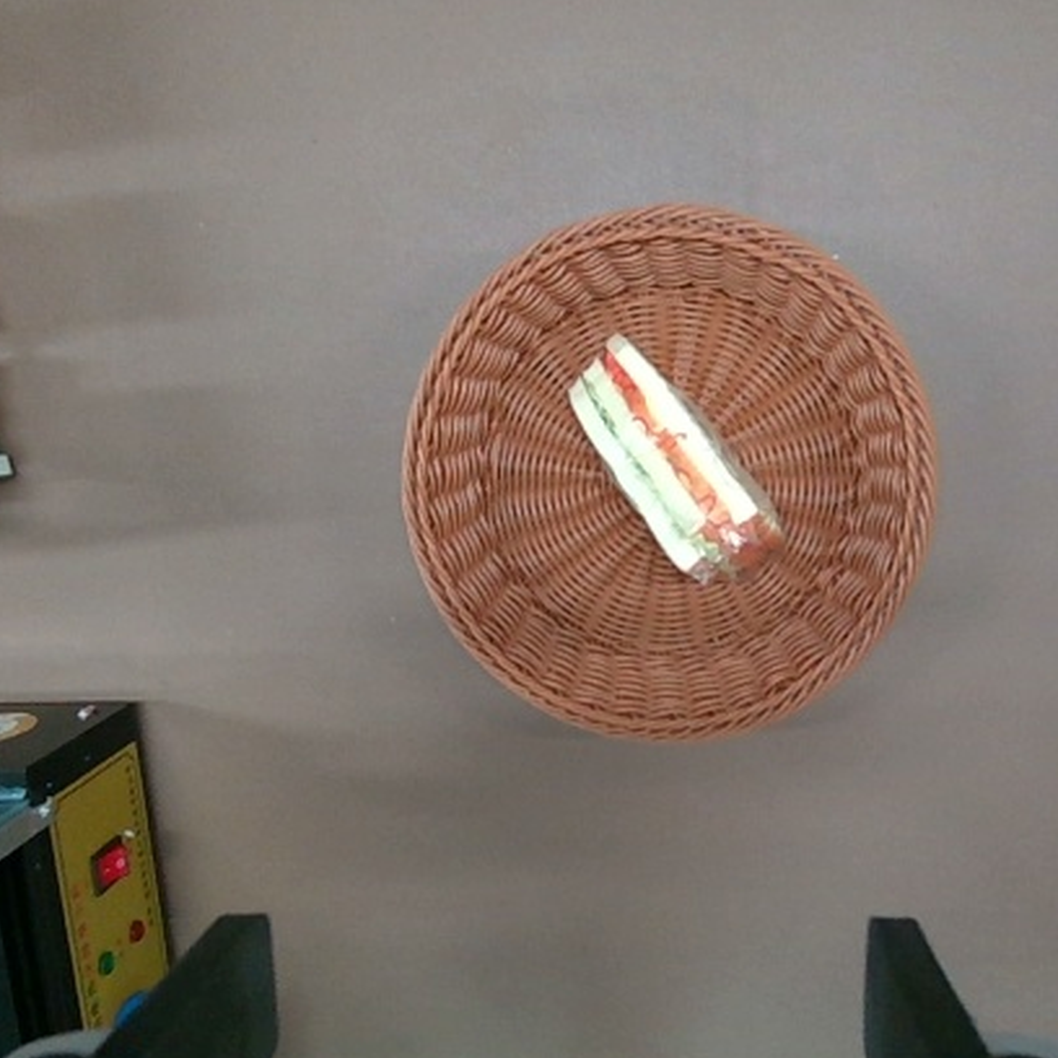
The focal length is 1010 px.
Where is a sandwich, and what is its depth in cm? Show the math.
Position in the image: (672, 460)
Edge pixels: (625, 497), (707, 430)
Apparent span = √((707 − 625)² + (497 − 430)²) = 106 px
Real span ≈ 5.3 cm
Distance from the camera = focal length × real span ÷ apparent span = 1010 × 5.3 ÷ 106 = 50.5 cm
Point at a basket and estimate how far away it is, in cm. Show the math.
Position in the image: (519, 597)
Edge pixels: (403, 471), (937, 471)
Apparent span = 937 − 403 = 534 px
Real span ≈ 29.3 cm
Distance from the camera = focal length × real span ÷ apparent span = 1010 × 29.3 ÷ 534 = 55.4 cm
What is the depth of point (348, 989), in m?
0.693
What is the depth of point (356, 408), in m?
0.604
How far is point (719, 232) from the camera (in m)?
0.522
